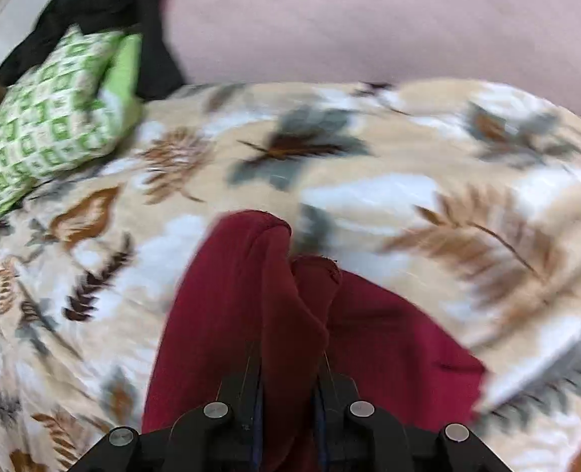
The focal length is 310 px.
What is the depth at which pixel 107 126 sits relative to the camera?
1.200 ft

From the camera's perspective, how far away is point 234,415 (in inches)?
2.90

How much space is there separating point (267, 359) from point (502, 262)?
0.221 metres

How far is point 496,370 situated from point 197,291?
214mm

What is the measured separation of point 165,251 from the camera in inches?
12.57

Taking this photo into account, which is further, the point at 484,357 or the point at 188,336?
the point at 484,357

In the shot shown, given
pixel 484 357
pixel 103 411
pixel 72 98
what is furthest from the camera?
pixel 72 98

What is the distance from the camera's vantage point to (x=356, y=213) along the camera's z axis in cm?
27.7

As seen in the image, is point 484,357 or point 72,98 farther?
point 72,98

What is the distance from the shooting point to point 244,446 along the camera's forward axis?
6.5cm

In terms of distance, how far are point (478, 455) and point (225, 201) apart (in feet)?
1.008

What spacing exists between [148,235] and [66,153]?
0.211 m

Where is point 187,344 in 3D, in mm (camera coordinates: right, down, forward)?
(-49, 50, 135)

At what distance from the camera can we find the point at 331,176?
0.300 meters

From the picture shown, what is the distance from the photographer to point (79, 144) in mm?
358

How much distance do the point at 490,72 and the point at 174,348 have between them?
387 millimetres

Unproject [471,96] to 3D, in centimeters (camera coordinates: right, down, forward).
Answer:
(19.6, -15.8, 27.2)

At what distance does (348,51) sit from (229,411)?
1.181 feet

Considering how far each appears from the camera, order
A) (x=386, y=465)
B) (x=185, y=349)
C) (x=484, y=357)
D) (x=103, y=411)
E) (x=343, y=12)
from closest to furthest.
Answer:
(x=386, y=465) → (x=185, y=349) → (x=484, y=357) → (x=103, y=411) → (x=343, y=12)

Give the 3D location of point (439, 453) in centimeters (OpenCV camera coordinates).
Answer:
(4.0, 5.5, 5.9)

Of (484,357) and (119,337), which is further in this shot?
(119,337)

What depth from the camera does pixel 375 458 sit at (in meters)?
0.056

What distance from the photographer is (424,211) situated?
258 millimetres
